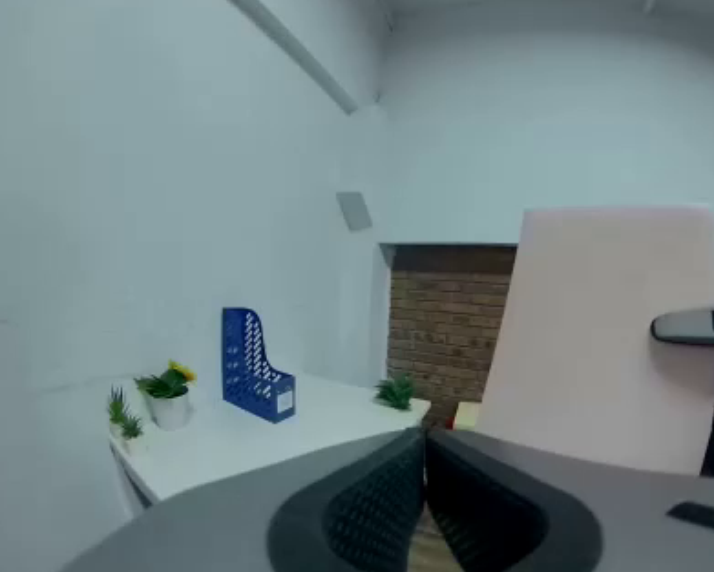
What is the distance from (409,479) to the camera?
0.284 ft

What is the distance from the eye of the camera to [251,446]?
620 millimetres

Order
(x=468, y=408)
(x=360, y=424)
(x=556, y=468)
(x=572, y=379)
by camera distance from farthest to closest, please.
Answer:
1. (x=468, y=408)
2. (x=360, y=424)
3. (x=572, y=379)
4. (x=556, y=468)

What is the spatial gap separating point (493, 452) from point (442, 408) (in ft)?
4.986

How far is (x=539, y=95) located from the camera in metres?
1.061

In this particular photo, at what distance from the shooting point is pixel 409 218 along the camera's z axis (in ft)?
4.514

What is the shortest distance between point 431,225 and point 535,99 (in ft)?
2.891

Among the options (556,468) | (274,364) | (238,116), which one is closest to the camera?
(556,468)

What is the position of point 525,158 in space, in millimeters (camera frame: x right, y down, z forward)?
(781, -634, 1101)

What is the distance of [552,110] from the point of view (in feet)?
3.381

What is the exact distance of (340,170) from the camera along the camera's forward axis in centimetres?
137.6

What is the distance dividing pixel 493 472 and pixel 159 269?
866 mm

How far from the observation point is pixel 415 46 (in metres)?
1.416

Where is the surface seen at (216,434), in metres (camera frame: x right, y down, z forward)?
(-0.382, 0.379, 0.659)

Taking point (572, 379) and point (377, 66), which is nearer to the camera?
point (572, 379)

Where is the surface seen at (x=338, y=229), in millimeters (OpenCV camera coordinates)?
(-96, -286, 1399)

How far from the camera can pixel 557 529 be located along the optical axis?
0.117ft

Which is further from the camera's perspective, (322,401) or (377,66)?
(377,66)

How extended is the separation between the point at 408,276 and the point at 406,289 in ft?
0.241

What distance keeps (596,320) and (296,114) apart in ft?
4.114

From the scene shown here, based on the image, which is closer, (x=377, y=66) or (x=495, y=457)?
(x=495, y=457)

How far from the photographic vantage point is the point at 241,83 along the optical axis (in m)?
0.836

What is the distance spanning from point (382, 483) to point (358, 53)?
1.794 m
